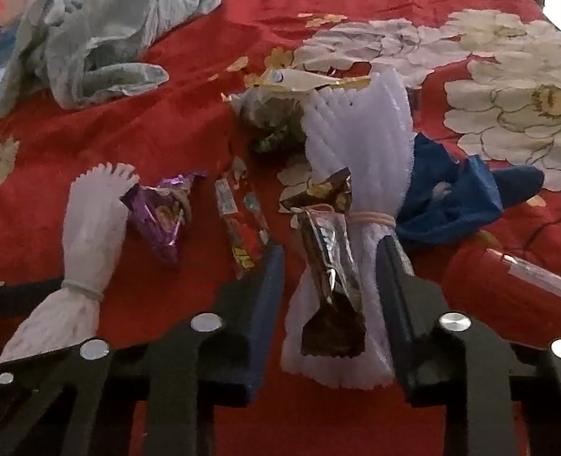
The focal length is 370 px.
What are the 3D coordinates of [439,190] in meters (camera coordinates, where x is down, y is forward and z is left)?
(-0.017, 0.171, -0.077)

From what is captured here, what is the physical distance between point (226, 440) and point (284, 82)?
183mm

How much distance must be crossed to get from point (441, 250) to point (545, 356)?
0.102 m

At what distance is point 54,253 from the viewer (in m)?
0.215

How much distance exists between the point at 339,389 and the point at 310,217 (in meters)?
0.072

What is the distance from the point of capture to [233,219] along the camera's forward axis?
0.657 feet

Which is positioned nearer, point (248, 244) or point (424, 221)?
point (424, 221)

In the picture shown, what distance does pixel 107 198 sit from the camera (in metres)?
0.192

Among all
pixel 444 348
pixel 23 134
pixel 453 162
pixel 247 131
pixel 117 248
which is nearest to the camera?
pixel 444 348

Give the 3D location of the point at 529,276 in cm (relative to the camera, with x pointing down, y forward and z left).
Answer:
(2.4, 12.8, -10.0)

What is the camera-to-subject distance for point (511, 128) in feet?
0.712

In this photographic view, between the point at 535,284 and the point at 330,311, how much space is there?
0.085 m

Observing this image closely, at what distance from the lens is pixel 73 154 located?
11.82 inches

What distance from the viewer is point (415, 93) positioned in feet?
0.799

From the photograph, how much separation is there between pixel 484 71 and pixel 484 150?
98 mm

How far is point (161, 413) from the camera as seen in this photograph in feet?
0.194

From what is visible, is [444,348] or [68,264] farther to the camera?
[68,264]

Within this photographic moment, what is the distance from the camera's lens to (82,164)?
0.275 m

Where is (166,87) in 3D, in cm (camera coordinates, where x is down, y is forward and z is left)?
(-12.4, 31.4, 10.7)

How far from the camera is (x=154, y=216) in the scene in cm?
19.1

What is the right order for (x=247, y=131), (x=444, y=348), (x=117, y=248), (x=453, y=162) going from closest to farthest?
(x=444, y=348) < (x=453, y=162) < (x=117, y=248) < (x=247, y=131)

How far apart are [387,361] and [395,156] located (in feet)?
0.294

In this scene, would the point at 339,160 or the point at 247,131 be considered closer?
the point at 339,160
